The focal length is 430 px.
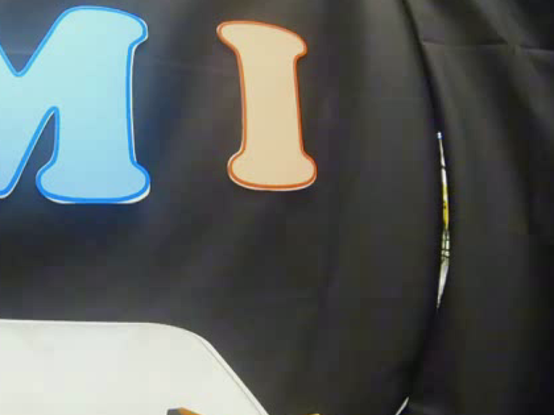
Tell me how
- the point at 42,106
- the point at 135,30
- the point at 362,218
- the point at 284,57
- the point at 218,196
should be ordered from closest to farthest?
the point at 42,106, the point at 135,30, the point at 218,196, the point at 284,57, the point at 362,218

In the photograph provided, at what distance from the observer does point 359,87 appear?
2.419 feet

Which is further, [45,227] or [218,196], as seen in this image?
[218,196]

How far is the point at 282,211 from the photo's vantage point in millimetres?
637

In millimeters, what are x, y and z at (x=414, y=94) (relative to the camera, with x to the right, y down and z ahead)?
(301, -250, 801)

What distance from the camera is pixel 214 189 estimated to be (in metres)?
0.560

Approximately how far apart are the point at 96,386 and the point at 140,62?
0.447 meters

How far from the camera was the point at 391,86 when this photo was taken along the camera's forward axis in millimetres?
775

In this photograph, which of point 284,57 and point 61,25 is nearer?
point 61,25

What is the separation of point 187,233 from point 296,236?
0.188 meters

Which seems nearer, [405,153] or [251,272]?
[251,272]

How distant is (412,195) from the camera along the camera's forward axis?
2.560ft

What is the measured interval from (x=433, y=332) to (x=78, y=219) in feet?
2.320

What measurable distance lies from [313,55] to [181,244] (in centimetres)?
42.3

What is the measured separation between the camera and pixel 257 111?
1.985 feet

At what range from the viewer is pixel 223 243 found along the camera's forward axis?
572 mm

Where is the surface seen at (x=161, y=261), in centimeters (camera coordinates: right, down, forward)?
(-14.4, 7.7, 51.2)

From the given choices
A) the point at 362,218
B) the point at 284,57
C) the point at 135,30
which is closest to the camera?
the point at 135,30

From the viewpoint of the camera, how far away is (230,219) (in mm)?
577

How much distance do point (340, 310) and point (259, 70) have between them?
17.81 inches

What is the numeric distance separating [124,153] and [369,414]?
0.733m

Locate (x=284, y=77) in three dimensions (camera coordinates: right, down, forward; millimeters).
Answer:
(26, -226, 639)

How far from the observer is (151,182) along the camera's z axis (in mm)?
497
